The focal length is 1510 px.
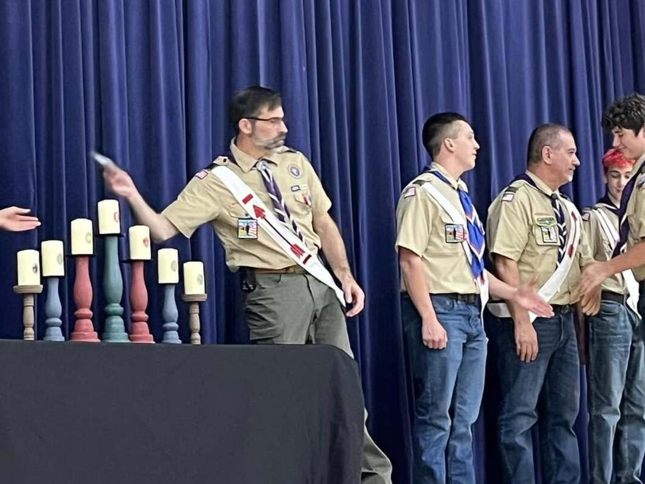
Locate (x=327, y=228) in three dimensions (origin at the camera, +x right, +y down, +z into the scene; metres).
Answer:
(0.02, -0.05, 5.08)

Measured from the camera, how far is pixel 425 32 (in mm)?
6055

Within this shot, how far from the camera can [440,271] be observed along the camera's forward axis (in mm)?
5113

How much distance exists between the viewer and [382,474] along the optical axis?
496cm

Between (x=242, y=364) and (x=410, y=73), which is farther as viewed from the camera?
(x=410, y=73)

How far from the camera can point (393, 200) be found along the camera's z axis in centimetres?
578

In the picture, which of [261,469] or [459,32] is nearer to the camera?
[261,469]

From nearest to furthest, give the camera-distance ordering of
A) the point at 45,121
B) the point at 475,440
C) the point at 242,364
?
the point at 242,364, the point at 45,121, the point at 475,440

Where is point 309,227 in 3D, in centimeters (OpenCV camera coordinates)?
(-4, -5, 496)

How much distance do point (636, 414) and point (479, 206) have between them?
40.7 inches

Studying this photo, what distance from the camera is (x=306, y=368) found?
432cm

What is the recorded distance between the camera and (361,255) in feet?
18.6

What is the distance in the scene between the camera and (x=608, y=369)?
18.1ft

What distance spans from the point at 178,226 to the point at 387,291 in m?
1.21

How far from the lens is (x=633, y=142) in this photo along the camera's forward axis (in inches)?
203

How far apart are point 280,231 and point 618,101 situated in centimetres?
138

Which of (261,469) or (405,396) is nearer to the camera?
(261,469)

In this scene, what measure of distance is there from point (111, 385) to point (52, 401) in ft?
0.58

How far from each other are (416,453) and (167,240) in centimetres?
125

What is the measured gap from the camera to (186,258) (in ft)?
17.1

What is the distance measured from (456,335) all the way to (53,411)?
5.75 feet

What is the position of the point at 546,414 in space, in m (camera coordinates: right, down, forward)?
(0.82, 0.63, 5.60)

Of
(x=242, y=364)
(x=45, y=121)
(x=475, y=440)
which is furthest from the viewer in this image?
(x=475, y=440)
